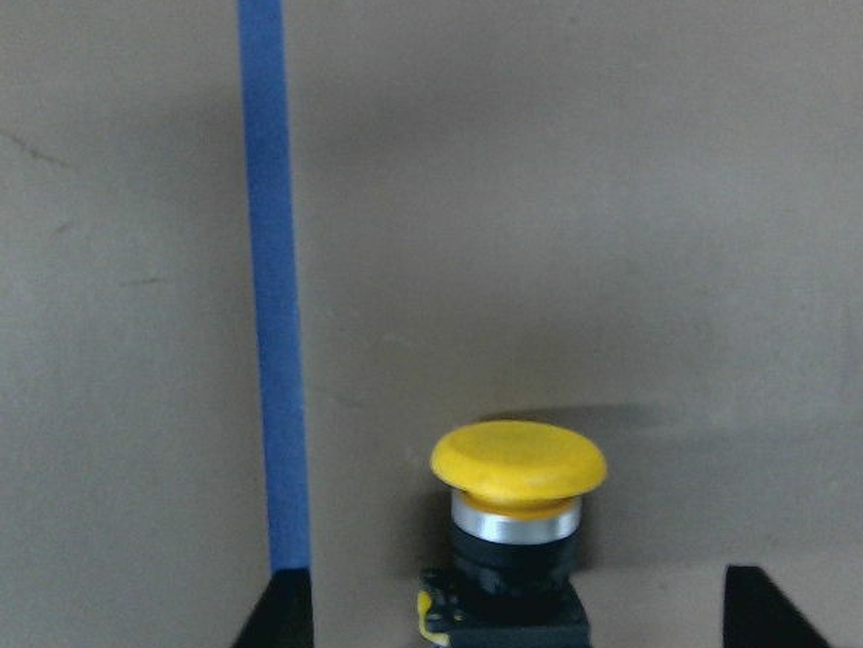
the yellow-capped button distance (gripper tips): 1.4 in
